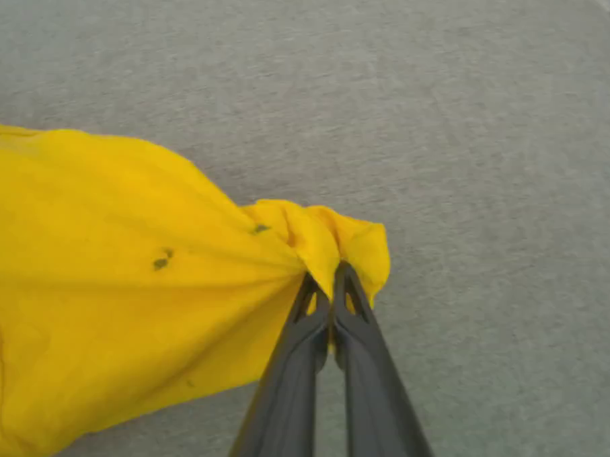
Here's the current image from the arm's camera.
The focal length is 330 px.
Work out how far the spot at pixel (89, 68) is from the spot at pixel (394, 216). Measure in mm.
roughly 211 millimetres
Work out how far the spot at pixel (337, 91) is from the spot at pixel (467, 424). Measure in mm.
roughly 184 millimetres
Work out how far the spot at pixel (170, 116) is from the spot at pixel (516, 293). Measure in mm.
roughly 205 millimetres
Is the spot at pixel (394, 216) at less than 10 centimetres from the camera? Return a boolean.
false
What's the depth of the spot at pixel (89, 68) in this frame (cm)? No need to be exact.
roughly 22 centimetres
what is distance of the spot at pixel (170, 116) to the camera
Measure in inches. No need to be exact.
roughly 8 inches
